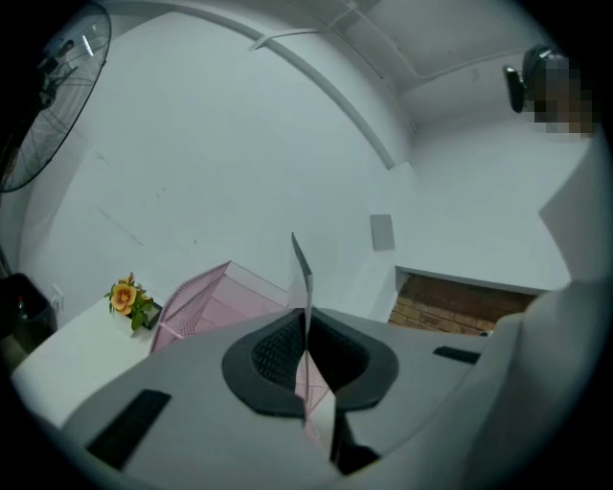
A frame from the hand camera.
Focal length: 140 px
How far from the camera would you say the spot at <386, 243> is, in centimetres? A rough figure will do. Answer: About 77cm.
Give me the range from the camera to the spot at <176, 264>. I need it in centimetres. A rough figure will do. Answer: About 39cm.
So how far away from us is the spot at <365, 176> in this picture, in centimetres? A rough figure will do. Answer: About 79cm.
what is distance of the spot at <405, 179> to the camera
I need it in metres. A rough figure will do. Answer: About 0.79m.
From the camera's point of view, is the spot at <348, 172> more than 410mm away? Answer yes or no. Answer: Yes.
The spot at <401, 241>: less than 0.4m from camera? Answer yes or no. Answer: No.
